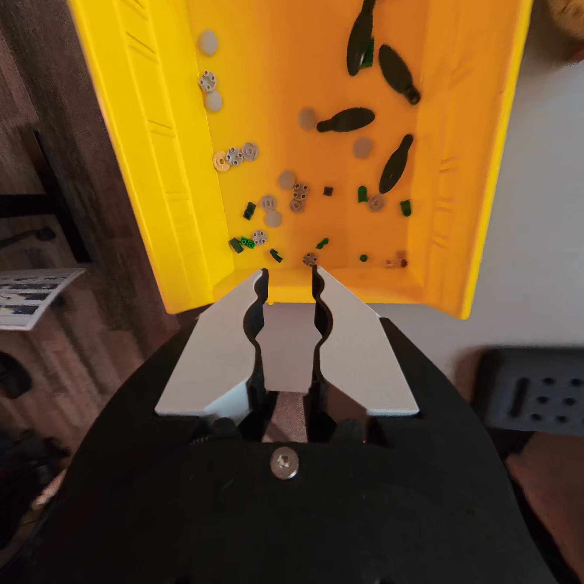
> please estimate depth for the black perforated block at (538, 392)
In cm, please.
24.3 cm
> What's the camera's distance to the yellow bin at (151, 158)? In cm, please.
17.6 cm
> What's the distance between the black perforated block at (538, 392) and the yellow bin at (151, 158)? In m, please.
0.402 m
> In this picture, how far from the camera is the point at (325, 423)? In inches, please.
10.3 in
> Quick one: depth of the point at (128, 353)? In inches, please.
57.2 in
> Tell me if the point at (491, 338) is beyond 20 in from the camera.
No
